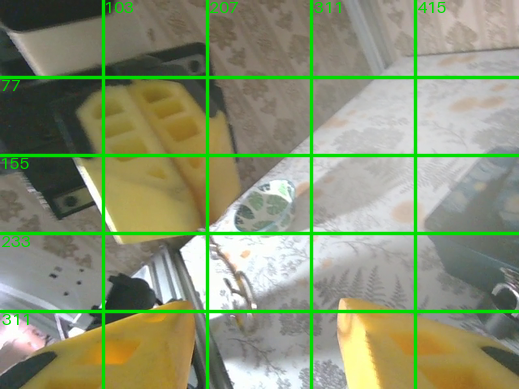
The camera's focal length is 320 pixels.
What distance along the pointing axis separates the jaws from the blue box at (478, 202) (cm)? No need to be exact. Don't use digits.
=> nineteen centimetres
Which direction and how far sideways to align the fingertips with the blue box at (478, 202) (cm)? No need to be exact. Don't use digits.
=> right twenty-one centimetres
